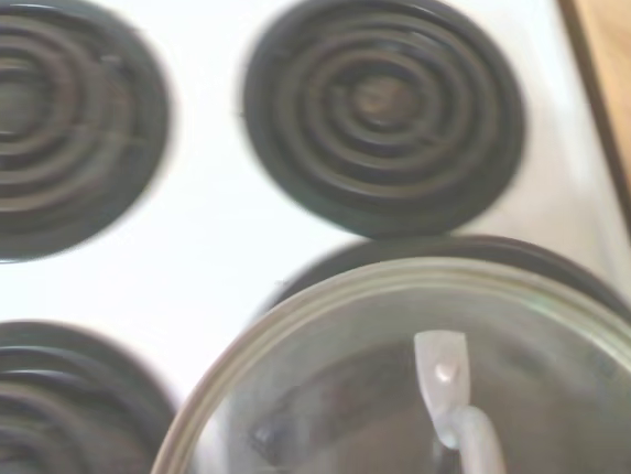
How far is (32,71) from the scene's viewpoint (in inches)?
16.54

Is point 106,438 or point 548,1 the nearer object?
point 106,438

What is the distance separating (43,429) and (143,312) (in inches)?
3.09

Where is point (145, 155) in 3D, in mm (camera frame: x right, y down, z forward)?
(-106, -51, 414)

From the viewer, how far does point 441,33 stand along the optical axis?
1.503 feet

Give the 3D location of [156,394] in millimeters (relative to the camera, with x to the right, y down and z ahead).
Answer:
(-86, 85, 360)

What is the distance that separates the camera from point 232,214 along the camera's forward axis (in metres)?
0.41

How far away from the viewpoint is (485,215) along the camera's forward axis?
1.388 ft

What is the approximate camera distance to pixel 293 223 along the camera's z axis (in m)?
0.41

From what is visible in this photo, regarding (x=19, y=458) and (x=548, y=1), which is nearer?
(x=19, y=458)

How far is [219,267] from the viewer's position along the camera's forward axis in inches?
15.54

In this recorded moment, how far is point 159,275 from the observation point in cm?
38.9

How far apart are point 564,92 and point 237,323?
10.82 inches

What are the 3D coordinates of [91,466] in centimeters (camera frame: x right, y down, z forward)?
(-11.3, 11.6, 33.8)

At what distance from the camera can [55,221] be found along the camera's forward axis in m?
0.39

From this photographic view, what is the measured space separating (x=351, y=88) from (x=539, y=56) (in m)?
0.14

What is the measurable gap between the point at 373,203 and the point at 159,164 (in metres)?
0.14

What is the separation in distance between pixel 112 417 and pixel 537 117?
329mm

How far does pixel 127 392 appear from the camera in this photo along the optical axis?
0.36 meters

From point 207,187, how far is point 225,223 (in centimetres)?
2.6
